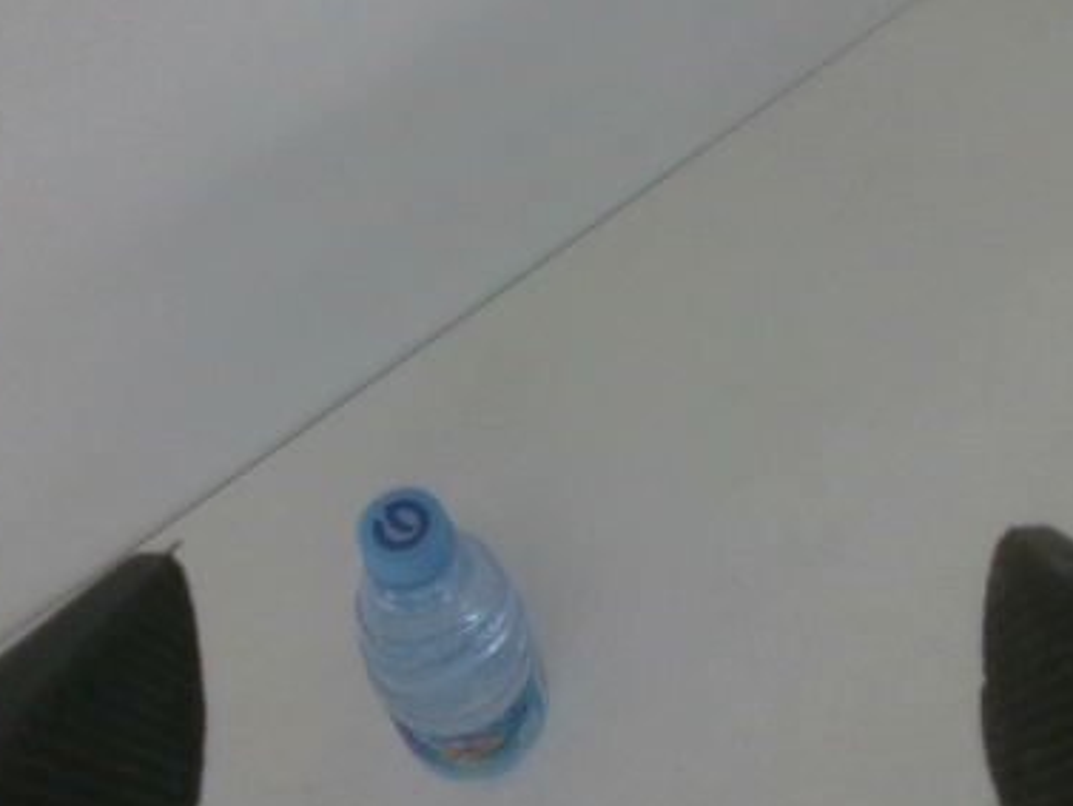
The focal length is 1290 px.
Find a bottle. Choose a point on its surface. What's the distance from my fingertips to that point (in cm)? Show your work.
Where the fingertips would meet: at (591, 641), depth ≈ 11.9 cm
Bottle: at (445, 627), depth ≈ 45.2 cm
Ahead = object depth − fingertip depth = 45.2 − 11.9 = 33.3 cm
Right of the fingertips ≈ -4.0 cm
Down from the fingertips ≈ 8.2 cm
Straight-line distance = √(ahead² + right² + down²) = √(33.3² + (-4.0)² + 8.2²) = 34.5 cm
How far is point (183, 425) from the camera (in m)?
0.619
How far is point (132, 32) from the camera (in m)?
0.483
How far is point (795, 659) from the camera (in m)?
0.570
